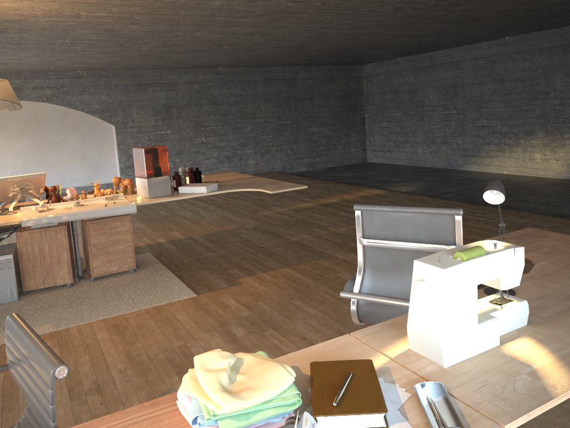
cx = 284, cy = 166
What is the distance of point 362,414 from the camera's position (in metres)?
1.04

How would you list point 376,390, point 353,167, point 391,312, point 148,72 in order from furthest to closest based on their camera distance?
point 353,167
point 148,72
point 391,312
point 376,390

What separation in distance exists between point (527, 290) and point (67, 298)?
11.9ft

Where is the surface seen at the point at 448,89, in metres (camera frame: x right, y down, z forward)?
(3.55, -1.66, 10.63)

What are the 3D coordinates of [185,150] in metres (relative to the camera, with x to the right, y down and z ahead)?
(-2.23, -0.34, 10.94)

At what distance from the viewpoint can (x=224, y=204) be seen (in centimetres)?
802

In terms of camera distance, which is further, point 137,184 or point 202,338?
point 137,184

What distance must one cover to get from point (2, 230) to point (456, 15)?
585cm

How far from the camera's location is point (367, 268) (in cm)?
210

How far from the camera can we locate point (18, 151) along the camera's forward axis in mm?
9660

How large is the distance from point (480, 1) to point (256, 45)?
3533mm

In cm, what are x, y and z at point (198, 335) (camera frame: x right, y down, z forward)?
(-57, 112, 325)

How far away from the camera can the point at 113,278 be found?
4.53m

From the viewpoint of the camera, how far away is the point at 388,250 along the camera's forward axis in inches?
80.1

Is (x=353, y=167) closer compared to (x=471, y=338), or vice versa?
(x=471, y=338)

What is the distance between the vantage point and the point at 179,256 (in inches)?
203

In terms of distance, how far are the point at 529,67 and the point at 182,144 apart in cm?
713

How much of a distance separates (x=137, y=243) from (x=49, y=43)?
2.86 meters

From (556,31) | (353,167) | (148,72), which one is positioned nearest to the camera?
(556,31)

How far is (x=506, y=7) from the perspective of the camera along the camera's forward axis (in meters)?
6.11

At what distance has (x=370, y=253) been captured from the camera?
6.83ft

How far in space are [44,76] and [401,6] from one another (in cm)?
714
